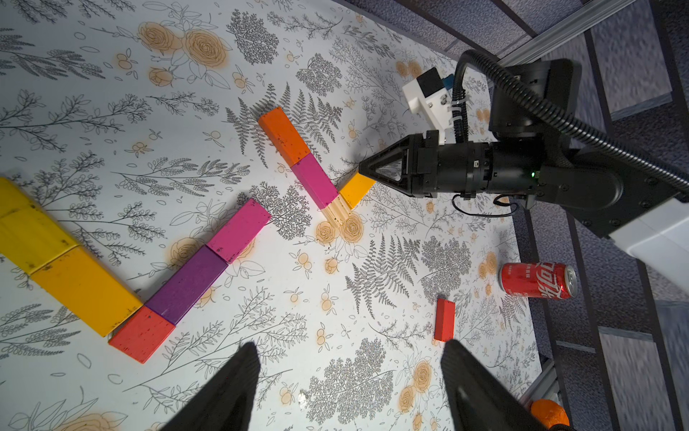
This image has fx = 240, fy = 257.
Sideways and up-down adjustment to point the claw at the orange block at (285, 135)?
Left 2.8 inches and up 1.5 inches.
Would you say the wood cube at (336, 214) is less than 5 inches from the gripper's fingertips? Write 1 for yes and 0 for no.
0
How much left-right adjustment before the fingers are lined up with the magenta block at (315, 182)?
Left 1.6 inches.
